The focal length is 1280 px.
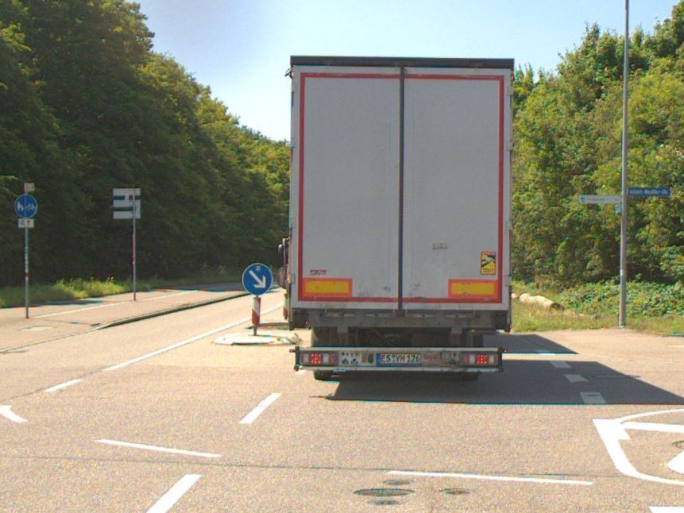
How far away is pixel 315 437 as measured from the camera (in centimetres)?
1147

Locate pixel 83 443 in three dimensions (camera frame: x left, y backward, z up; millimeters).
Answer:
(2199, -11136, -1522)

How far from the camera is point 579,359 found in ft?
71.2

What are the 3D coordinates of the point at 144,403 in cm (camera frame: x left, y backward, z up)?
(216, -1423, -154)

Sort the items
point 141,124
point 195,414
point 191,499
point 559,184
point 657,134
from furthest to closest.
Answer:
point 141,124, point 559,184, point 657,134, point 195,414, point 191,499

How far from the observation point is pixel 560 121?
54.7 metres

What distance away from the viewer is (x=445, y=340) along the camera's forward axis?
1558 centimetres

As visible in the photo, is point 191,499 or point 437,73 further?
point 437,73

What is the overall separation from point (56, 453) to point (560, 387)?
7591 mm

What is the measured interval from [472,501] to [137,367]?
11.9 m

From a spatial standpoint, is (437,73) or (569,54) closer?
(437,73)

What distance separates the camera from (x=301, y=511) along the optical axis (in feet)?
26.1

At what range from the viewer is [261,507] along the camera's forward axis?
318 inches

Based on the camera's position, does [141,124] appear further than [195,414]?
Yes

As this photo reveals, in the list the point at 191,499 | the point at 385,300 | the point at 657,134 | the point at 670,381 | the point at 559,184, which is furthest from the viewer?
the point at 559,184

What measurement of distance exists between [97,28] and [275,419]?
5915 centimetres

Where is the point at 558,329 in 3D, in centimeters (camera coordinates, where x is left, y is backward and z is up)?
(-514, -3022, -167)

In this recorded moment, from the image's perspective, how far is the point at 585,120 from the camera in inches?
2056

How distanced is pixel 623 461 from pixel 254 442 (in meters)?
3.19

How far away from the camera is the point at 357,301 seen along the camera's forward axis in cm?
1413

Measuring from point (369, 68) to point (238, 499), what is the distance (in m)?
6.80

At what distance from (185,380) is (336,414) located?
4418mm

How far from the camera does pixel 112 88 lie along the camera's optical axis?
69446 mm
